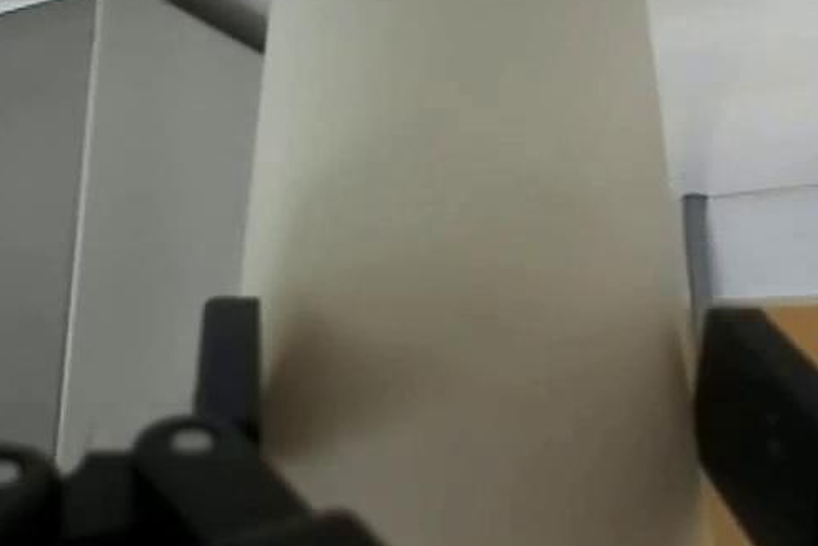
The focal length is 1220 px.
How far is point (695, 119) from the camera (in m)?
0.49
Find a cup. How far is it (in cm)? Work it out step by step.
Pixel: (468, 129)
Endpoints: (246, 256), (677, 210)
Apparent size = √((677 − 246)² + (256 − 210)²) = 433 px
Actual size ≈ 6.1 cm
Depth = focal length × actual size ÷ apparent size = 1220 × 6.1 ÷ 433 = 17.2 cm
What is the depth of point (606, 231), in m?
0.16
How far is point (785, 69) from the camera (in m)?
0.43
